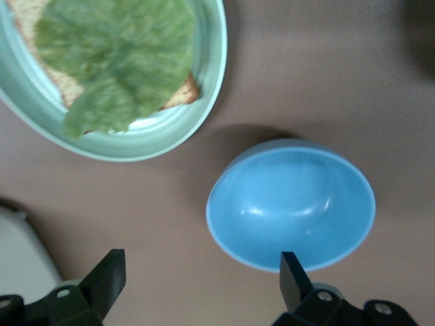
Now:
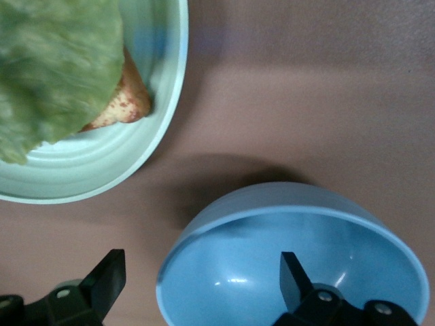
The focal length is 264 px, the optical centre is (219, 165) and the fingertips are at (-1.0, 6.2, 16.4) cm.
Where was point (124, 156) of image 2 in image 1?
[181, 127]
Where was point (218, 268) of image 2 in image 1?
[243, 202]
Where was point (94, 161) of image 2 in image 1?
[159, 132]
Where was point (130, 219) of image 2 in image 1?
[181, 171]
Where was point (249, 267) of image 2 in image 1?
[263, 202]
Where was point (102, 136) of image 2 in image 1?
[165, 115]
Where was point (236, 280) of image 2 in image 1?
[254, 211]
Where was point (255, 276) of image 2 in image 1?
[267, 207]
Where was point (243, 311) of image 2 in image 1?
[260, 233]
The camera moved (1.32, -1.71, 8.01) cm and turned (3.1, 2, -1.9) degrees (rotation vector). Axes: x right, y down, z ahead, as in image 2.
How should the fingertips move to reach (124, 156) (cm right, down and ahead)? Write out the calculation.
Match in image 1: (181, 127)
Lens distortion: small
Without the rotation = (181, 127) rotated by (-3.1, -2, 1.9) degrees = (173, 140)
Disparity in x = 173 − 124 = 49 px
Pixels from centre = 173 − 219 = -46 px
Depth = (focal length × move right − pixels from centre × move ahead) ÷ disparity = (264 × 1.32 − (-46) × 8.01) ÷ 49 = (348.48 − (-368.46)) ÷ 49 = 716.94 ÷ 49 = 14.6 cm
Right of the camera = (x − centre x) × depth ÷ focal length = (124 − 219) × 14.6 ÷ 264 = -5.3 cm
Down from the camera = (y − centre y) × depth ÷ focal length = (156 − 165) × 14.6 ÷ 264 = -0.5 cm
From the fingertips = (right, down, depth) − fingertips = (-5.3, -0.5, 14.6) − (-1.0, 6.2, 16.4) = (-4.3, -6.7, -1.8) cm
Would the fingertips close on that exact spot? no
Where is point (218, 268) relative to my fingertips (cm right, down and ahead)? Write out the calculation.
Match in image 1: (243, 202)
Lens distortion: small
Without the rotation = (243, 202) rotated by (-3.1, -2, 1.9) degrees = (232, 217)
Disparity in y = 217 − 268 = -51 px
Pixels from centre = 217 − 165 = 52 px
Depth = (focal length × move down − pixels from centre × move ahead) ÷ disparity = (264 × (-1.71) − 52 × 8.01) ÷ (-51) = (-451.44 − 416.52) ÷ (-51) = -867.96 ÷ (-51) = 17.0 cm
Right of the camera = (x − centre x) × depth ÷ focal length = (218 − 219) × 17.0 ÷ 264 = -0.1 cm
Down from the camera = (y − centre y) × depth ÷ focal length = (268 − 165) × 17.0 ÷ 264 = 6.6 cm
From the fingertips = (right, down, depth) − fingertips = (-0.1, 6.6, 17.0) − (-1.0, 6.2, 16.4) = (0.9, 0.4, 0.6) cm
Would the fingertips close on that exact spot? maybe
